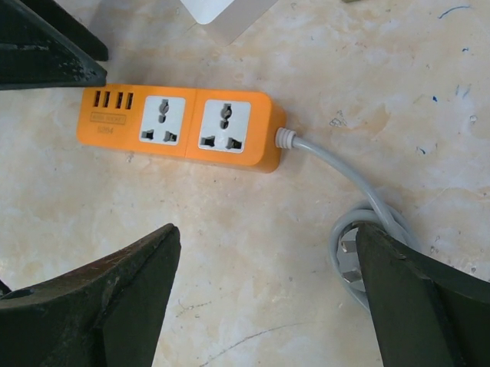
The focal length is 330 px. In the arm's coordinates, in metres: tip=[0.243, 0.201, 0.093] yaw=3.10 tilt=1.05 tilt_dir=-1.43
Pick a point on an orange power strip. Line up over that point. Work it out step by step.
Orange power strip: pixel (207, 125)
Where the gripper would land: (307, 232)
Offset right in the image ≈ -0.060 m
Offset up in the image ≈ 0.070 m
Image right, in the arm's axes = (cos(yaw), sin(yaw)) = (cos(3.10), sin(3.10)) = (-0.999, 0.042)
Image up, in the arm's axes = (-sin(yaw), cos(yaw)) = (-0.042, -0.999)
Move = offset right × image right + offset up × image up = -0.060 × (-0.999, 0.042) + 0.070 × (-0.042, -0.999) = (0.057, -0.072) m
Goal = tip + move = (0.243, 0.201) + (0.057, -0.072) = (0.300, 0.129) m
Length of the move = √(0.057² + (-0.072)²) = 0.092 m
Lined up before moving (within 0.02 m)? 0.092 ≥ 0.02, so no
